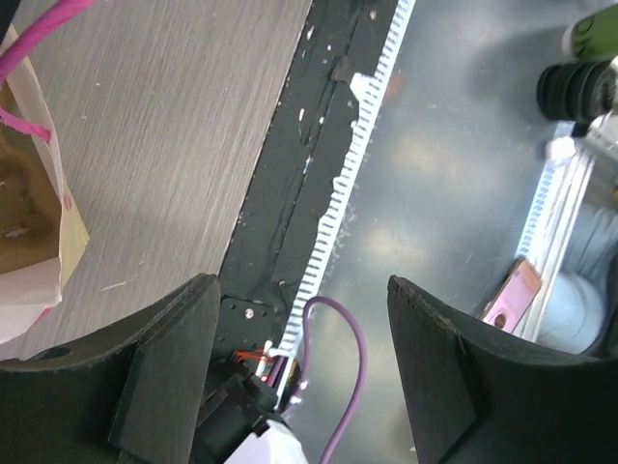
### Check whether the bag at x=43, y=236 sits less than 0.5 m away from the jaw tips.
Yes

